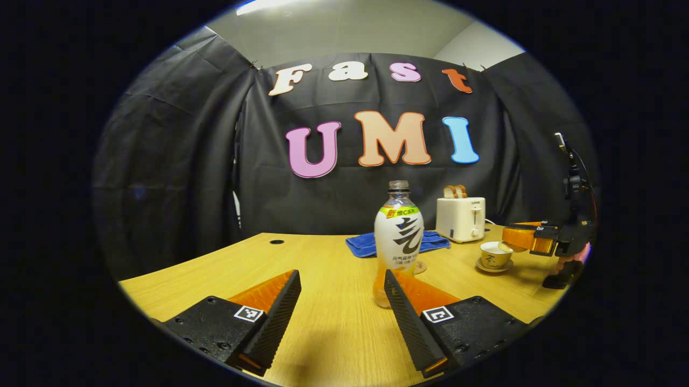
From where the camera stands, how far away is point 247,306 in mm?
70

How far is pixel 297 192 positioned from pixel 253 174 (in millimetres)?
236

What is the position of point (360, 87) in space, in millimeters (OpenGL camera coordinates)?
(89, 660, -749)

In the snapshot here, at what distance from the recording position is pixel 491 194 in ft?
2.177

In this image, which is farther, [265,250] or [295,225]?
[295,225]

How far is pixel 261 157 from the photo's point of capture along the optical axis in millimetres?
746

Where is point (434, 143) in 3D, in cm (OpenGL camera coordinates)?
(44.3, 28.8, -72.1)

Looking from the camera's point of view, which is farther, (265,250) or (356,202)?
(356,202)

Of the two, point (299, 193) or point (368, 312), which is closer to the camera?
point (368, 312)

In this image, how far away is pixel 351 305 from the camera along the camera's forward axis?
0.213 meters

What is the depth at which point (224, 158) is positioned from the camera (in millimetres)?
622

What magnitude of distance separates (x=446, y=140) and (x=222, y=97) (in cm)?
118.4

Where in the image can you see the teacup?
[495, 253]

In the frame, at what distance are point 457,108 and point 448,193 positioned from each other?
25.03 inches

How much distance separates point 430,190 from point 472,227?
1.104 ft

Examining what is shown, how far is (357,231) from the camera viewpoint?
0.763 m

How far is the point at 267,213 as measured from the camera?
0.763 meters

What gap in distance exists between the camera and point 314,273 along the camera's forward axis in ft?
1.102

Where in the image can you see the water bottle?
[398,236]
